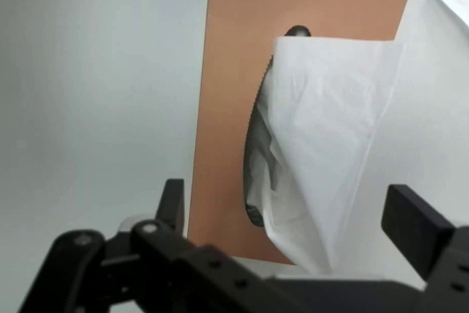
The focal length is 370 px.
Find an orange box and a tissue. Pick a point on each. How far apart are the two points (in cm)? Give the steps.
Orange box: pixel (231, 85), depth ≈ 25.0 cm
Tissue: pixel (329, 126), depth ≈ 16.6 cm
Gap across the image ≈ 5.2 cm
Depth gap = 25.0 - 16.6 = 8.4 cm
Straight-line distance = √(gap across the image² + depth gap²) = √(5.2² + 8.4²) = 9.9 cm
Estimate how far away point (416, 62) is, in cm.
35.6
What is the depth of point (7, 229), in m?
0.519
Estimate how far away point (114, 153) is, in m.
0.442
